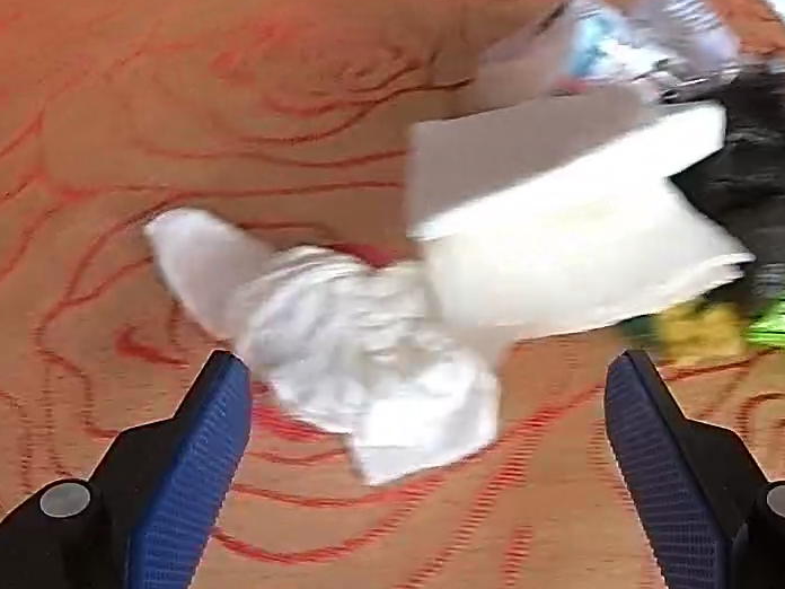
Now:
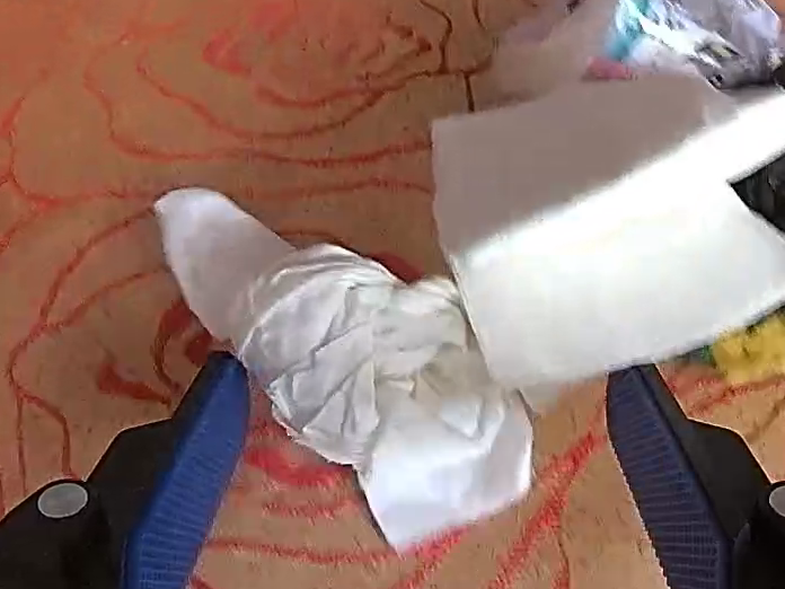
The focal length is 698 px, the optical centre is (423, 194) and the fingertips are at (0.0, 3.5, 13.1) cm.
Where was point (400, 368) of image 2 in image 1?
[379, 344]
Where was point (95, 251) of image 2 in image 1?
[117, 237]
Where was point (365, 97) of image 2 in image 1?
[359, 108]
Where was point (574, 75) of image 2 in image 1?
[541, 90]
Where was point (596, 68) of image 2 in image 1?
[560, 84]
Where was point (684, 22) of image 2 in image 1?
[646, 42]
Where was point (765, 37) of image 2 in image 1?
[722, 56]
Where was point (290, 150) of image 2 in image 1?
[291, 153]
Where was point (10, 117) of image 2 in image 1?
[36, 120]
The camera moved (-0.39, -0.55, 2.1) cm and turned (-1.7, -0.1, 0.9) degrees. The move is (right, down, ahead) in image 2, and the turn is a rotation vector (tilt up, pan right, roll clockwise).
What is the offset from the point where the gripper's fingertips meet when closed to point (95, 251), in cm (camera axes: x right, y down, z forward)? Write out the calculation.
Same point in image 1: (117, 237)
Lens distortion: large, but it has little effect on this depth
With the camera's turn undone = (117, 237) rotated by (1.7, 0.1, -0.9) degrees = (119, 221)
Shift in y = 221 − 251 = -30 px
Pixels from centre = 221 − 194 = 27 px
Depth = (focal length × move down − pixels from centre × move ahead) / shift = (698 × (-0.55) − 27 × 2.1) / (-30) = (-383.9 − 56.7) / (-30) = -440.6 / (-30) = 14.7 cm
Right of the camera ≈ -7.5 cm
Down from the camera ≈ 1.3 cm
From the fingertips = (right, down, depth) − fingertips = (-7.5, 1.3, 14.7) − (0.0, 3.5, 13.1) = (-7.5, -2.2, 1.6) cm
Between the fingers? no
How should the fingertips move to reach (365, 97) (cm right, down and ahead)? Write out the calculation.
Same point in image 1: (359, 108)
Lens distortion: small
With the camera's turn undone = (359, 108) rotated by (1.7, 0.1, -0.9) degrees = (358, 88)
Shift in y = 88 − 97 = -9 px, too small to triangulate
Depth ≈ 18.3 cm
Right of the camera = (x − centre x) × depth / focal length = (365 − 423) × 18.3 / 698 = -1.5 cm
Down from the camera = (y − centre y) × depth / focal length = (97 − 194) × 18.3 / 698 = -2.5 cm
From the fingertips = (right, down, depth) − fingertips = (-1.5, -2.5, 18.3) − (0.0, 3.5, 13.1) = (-1.5, -6.0, 5.2) cm
Between the fingers? no
